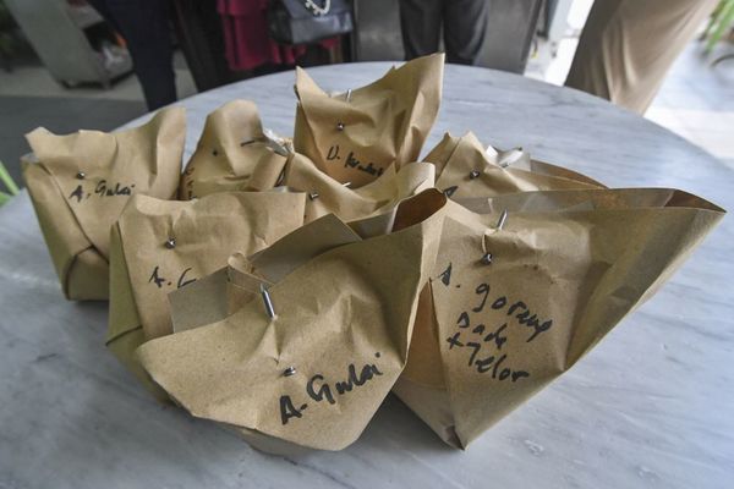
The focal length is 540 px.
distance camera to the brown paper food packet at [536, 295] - 30 centimeters.
